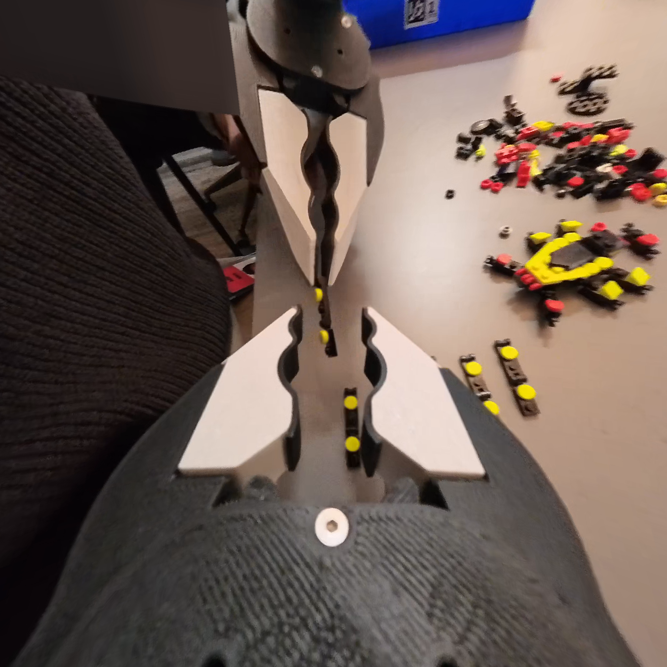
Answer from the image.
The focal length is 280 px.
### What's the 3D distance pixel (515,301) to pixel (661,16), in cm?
~40.3 centimetres

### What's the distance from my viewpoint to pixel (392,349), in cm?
Around 10.1 centimetres.

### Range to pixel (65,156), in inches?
The depth is 6.1 inches.

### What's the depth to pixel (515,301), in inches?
It's about 7.5 inches away.

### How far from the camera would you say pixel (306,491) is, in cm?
Roughly 16.2 centimetres from the viewpoint.

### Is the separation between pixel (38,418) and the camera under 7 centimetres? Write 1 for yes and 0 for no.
0

